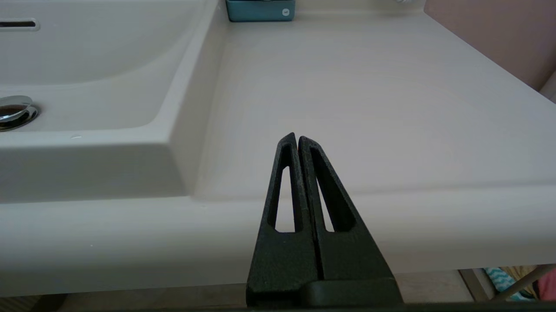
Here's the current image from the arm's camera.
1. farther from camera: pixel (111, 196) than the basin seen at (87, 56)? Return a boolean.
False
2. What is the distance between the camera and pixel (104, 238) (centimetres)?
18.2 centimetres or so.
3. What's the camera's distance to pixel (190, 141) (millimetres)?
Maybe 219 millimetres.
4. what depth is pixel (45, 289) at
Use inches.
It's roughly 7.7 inches from the lens.
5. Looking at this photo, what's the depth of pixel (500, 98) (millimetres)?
Roughly 305 millimetres from the viewpoint.
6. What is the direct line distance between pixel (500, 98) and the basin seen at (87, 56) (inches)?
It comes to 22.4 inches.
